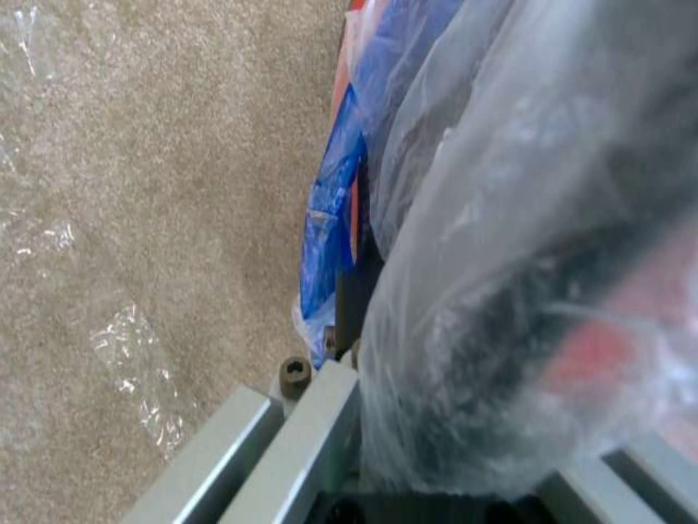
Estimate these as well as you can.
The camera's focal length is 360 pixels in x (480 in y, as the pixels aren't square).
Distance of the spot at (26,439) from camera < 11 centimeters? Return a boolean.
false

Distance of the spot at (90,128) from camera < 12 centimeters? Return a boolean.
false

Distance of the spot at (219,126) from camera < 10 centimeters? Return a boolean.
false

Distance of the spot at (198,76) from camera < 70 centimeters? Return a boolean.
true

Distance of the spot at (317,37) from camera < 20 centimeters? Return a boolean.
false

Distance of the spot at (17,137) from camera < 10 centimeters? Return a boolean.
false

